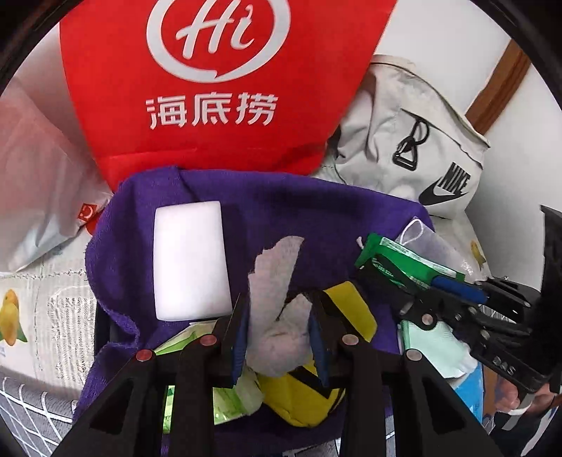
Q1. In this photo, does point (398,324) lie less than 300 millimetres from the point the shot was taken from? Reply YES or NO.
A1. YES

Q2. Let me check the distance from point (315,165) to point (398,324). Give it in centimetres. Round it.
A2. 18 centimetres

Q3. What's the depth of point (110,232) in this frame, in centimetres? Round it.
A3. 12 centimetres

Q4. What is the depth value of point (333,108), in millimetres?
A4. 147 millimetres

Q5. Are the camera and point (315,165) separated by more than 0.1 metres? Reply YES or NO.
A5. YES

